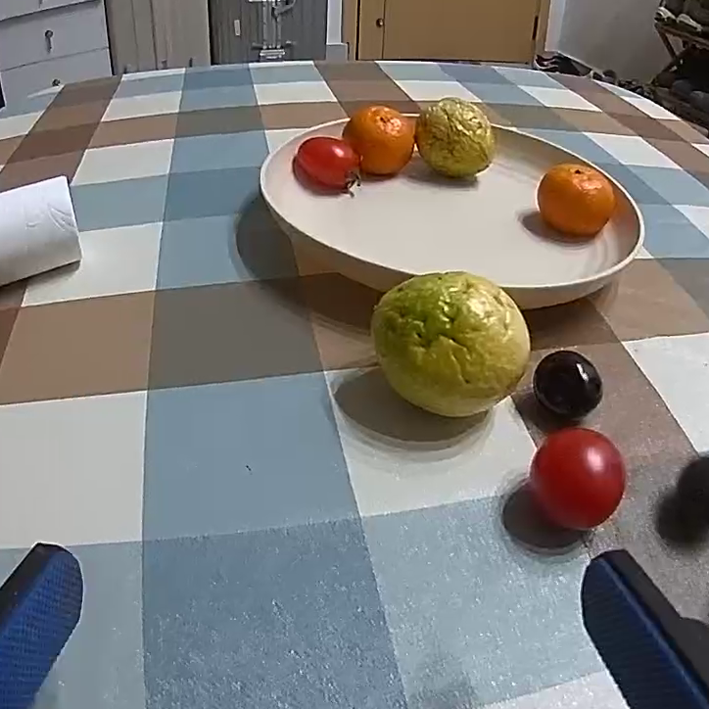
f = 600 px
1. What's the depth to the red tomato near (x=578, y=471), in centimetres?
18.6
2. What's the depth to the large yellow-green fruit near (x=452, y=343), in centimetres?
20.9
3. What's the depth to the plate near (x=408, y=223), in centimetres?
34.5
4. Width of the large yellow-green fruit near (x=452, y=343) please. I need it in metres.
0.056
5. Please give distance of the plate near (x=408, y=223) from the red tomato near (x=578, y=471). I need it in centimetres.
20.3
